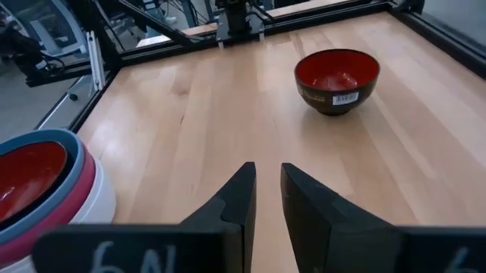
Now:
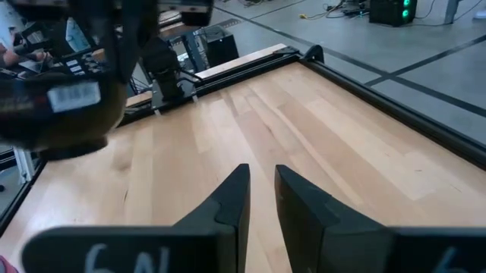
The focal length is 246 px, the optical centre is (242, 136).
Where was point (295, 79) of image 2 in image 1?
[380, 31]
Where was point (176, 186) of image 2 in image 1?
[232, 119]
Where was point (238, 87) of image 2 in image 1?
[310, 31]
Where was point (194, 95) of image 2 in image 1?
[261, 33]
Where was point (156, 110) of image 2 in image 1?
[220, 42]
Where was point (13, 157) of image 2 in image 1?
[88, 66]
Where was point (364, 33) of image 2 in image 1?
out of view
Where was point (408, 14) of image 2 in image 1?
out of view
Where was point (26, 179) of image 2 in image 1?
[98, 88]
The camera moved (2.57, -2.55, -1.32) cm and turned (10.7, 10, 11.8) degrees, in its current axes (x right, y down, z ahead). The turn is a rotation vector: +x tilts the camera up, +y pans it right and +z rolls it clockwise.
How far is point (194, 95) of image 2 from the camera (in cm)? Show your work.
Match in image 1: (261, 33)
Lens distortion: small
Corrected for the turn = (261, 33) rotated by (-10.7, -10, -11.8) degrees = (202, 86)
Shift in y = 86 - 95 = -9 px, too small to triangulate
Depth ≈ 67.8 cm
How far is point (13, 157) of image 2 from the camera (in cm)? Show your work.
Match in image 1: (88, 66)
Lens distortion: small
Corrected for the turn = (88, 66) rotated by (-10.7, -10, -11.8) degrees = (17, 148)
Shift in y = 148 - 157 = -9 px, too small to triangulate
Depth ≈ 62.0 cm
